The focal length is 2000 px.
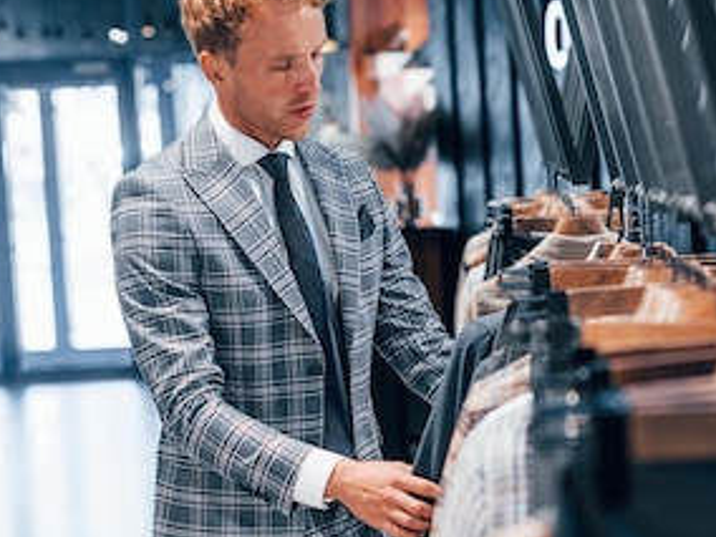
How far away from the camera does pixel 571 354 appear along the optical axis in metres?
1.76

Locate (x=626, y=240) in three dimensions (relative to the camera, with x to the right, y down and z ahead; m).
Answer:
(0.46, -0.05, 3.42)

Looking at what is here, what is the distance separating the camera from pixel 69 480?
1104 centimetres

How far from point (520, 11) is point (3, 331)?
12516 millimetres

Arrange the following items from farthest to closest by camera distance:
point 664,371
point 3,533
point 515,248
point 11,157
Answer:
1. point 11,157
2. point 3,533
3. point 515,248
4. point 664,371

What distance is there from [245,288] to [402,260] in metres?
0.40

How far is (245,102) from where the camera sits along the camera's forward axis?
2924mm

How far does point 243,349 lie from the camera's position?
2931mm

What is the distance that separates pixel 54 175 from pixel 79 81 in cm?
79

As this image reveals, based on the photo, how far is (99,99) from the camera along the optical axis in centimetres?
1669

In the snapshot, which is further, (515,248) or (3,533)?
(3,533)

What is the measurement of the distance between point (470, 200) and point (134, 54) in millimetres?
5012

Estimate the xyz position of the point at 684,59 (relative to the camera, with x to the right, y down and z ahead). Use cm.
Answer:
(40, -26, 247)

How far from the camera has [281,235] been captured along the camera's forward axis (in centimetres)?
298

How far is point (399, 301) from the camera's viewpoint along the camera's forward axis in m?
3.20

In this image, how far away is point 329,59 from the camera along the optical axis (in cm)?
1543

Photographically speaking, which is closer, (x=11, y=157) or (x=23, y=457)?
(x=23, y=457)

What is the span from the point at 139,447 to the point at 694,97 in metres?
10.2

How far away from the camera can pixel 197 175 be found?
9.62 ft

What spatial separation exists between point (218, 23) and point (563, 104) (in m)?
2.21

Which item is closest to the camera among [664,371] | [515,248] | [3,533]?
[664,371]

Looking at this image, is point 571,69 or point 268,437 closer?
point 268,437

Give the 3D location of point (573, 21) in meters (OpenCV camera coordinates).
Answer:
(0.44, -0.51, 4.11)
